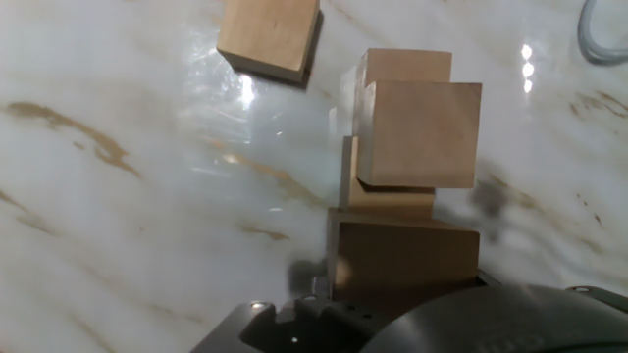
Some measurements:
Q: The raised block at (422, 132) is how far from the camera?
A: 245 mm.
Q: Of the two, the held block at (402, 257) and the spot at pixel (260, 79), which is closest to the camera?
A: The held block at (402, 257).
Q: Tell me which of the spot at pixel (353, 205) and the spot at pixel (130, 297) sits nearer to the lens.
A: The spot at pixel (353, 205).
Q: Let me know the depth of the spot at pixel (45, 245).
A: 348 mm.
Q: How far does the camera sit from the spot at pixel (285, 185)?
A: 361 mm.
